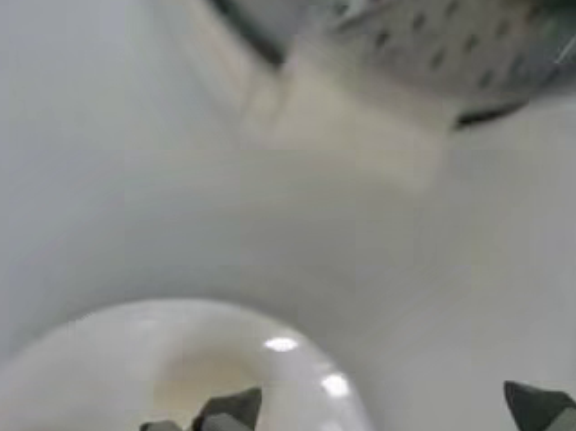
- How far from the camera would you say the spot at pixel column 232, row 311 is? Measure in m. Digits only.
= 0.422
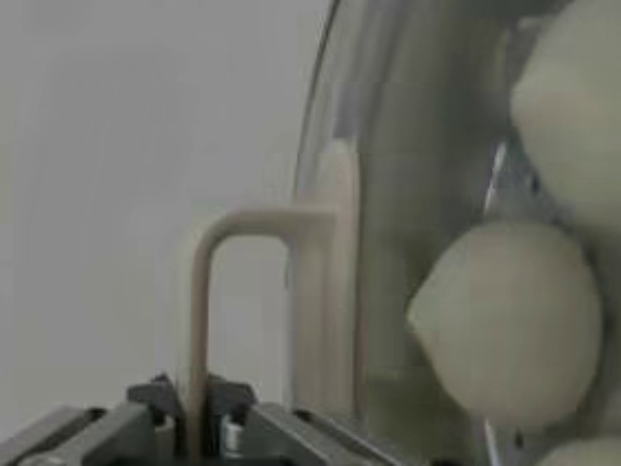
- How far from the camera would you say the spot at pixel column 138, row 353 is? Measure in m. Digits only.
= 0.498
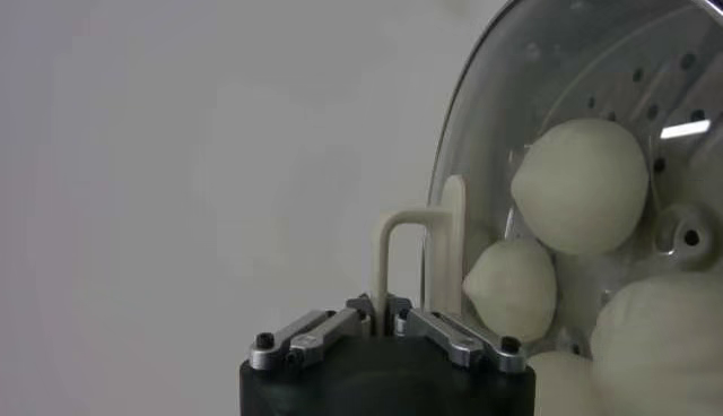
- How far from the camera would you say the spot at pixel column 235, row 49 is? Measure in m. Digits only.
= 0.502
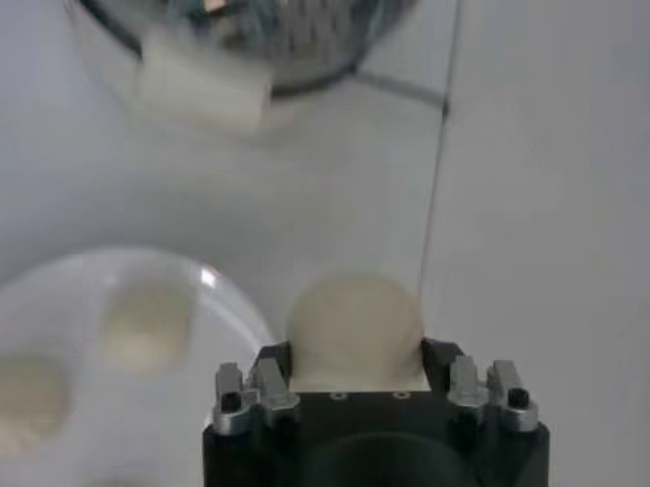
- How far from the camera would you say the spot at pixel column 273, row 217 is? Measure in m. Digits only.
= 0.510
